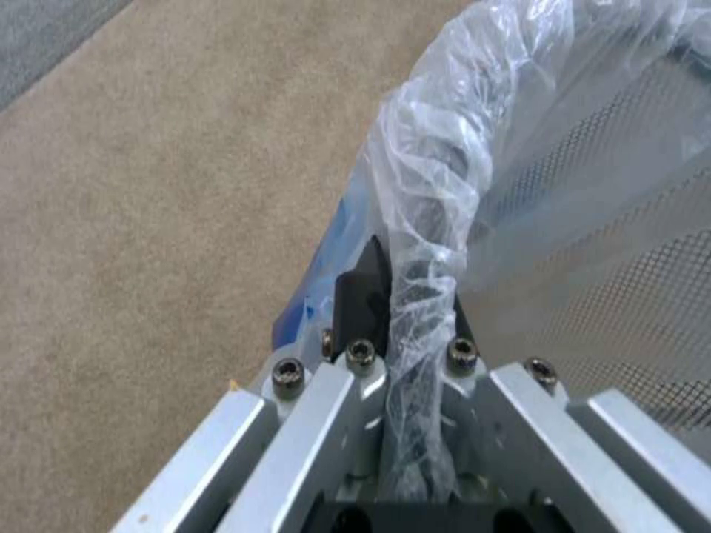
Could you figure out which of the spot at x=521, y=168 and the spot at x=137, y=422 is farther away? spot at x=137, y=422
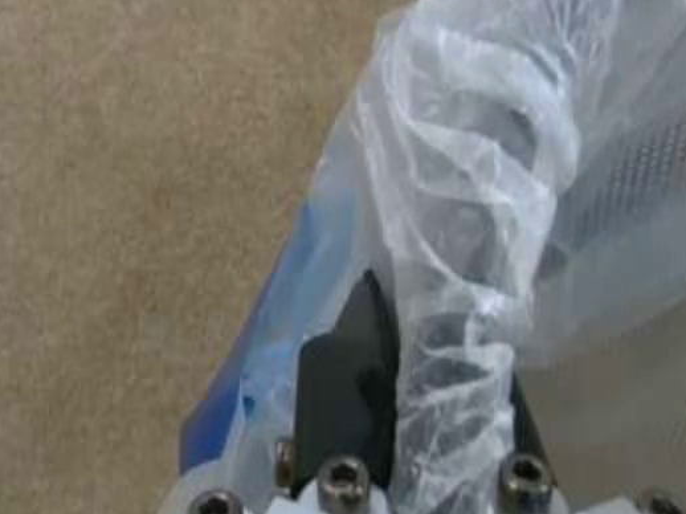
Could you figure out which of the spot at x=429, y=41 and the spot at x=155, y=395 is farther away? spot at x=155, y=395
